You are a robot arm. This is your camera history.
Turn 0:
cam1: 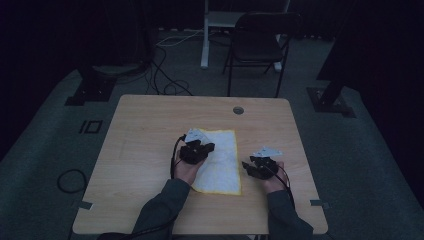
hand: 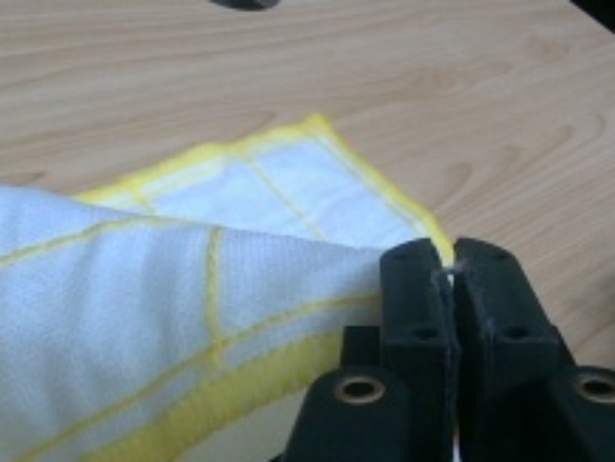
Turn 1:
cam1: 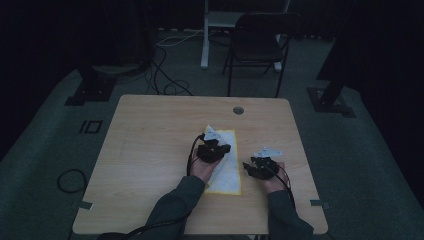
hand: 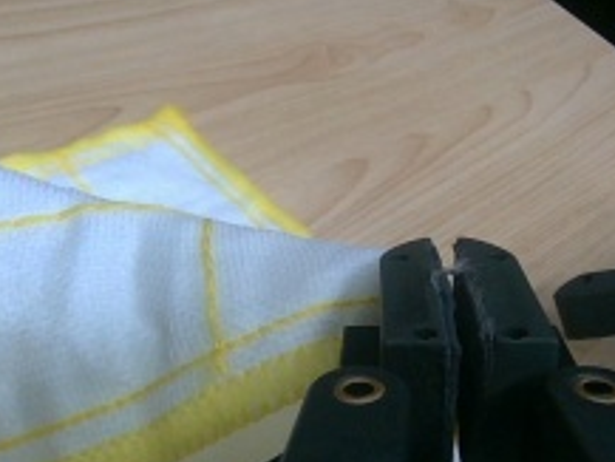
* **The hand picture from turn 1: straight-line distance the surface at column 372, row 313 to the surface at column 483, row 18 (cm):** 28
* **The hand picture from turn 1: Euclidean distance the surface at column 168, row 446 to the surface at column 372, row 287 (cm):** 6
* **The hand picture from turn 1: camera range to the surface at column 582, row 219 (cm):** 25
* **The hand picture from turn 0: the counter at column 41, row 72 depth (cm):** 27
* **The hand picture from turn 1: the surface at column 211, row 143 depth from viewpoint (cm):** 23
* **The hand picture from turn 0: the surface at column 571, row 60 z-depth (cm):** 38
